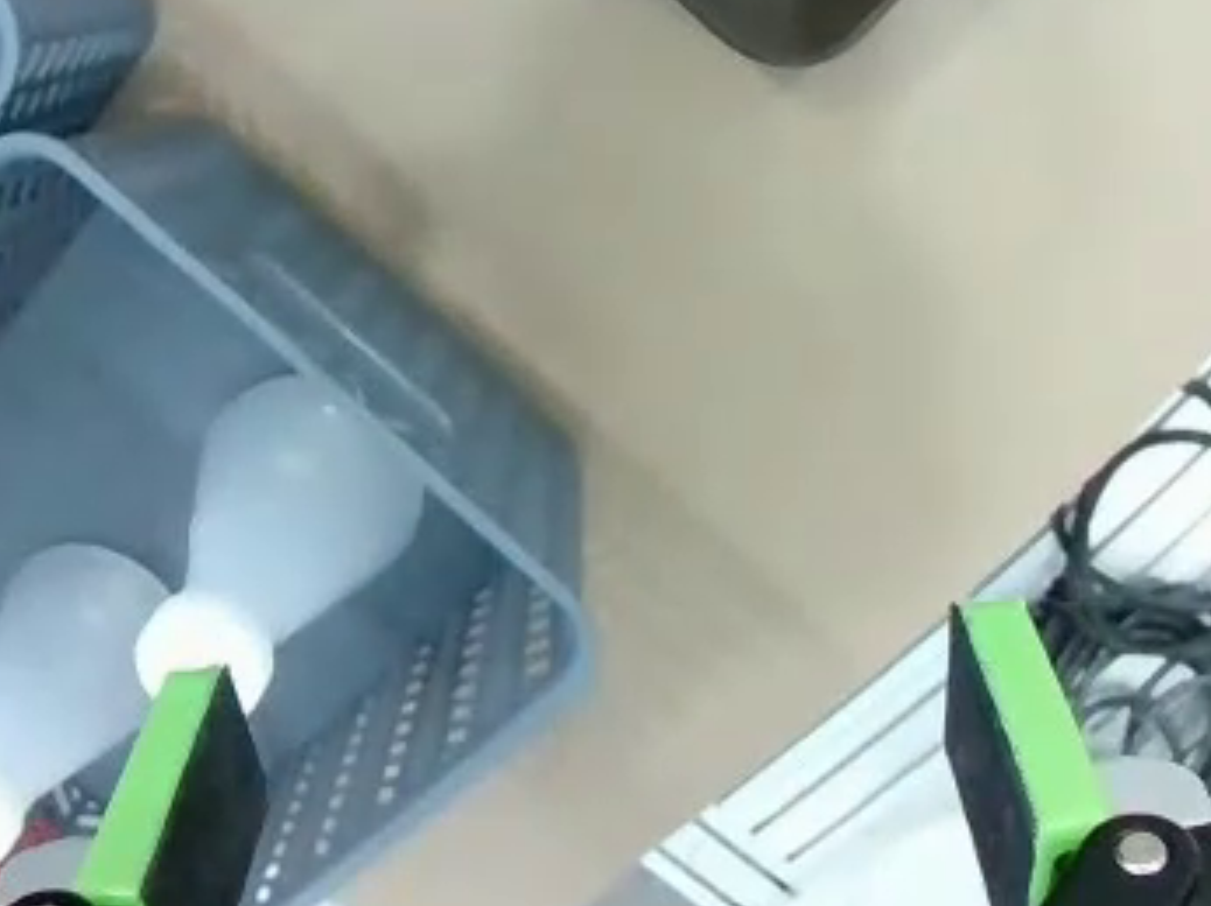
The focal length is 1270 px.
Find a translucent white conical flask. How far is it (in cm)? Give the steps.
Position in the image: (309, 501)
Edge pixels: (193, 523), (362, 580)
Span in the image = sqrt((362 - 193)^2 + (580 - 523)^2) = 178 px
Physical span: about 6.0 cm
Distance = focal length * physical span / span in the image = 1270 * 6.0 / 178 = 42.8 cm
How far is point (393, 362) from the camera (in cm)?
39.0
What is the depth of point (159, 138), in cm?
40.0
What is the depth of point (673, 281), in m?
0.442
